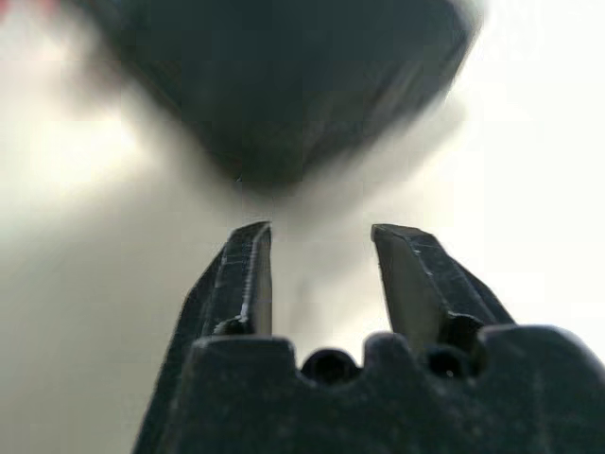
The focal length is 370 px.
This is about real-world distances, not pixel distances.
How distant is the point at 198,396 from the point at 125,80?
13.6 centimetres

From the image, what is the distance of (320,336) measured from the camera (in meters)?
0.12

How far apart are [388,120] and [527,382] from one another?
10.9 cm

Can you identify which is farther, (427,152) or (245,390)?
(427,152)

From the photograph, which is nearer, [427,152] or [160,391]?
[160,391]

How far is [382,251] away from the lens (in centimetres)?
10.8

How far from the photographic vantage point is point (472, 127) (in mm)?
171

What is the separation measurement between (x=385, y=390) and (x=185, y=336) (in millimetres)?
33

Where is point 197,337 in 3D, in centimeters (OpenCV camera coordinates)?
(-1.7, 1.9, 6.2)

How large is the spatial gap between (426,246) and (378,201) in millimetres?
70

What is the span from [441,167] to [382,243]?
7.1 cm

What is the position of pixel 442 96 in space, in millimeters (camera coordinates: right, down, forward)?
(65, -58, 170)

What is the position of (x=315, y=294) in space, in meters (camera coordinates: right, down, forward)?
(0.005, 0.023, 0.124)

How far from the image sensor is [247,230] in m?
0.10

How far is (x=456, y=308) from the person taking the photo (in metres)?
0.07

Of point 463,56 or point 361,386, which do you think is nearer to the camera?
point 361,386

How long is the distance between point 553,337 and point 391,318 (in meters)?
0.04

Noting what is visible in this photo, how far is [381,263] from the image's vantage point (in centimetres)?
11.0

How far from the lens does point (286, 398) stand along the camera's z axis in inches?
2.04

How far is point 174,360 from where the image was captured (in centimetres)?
6.0

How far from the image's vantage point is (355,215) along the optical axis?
143mm
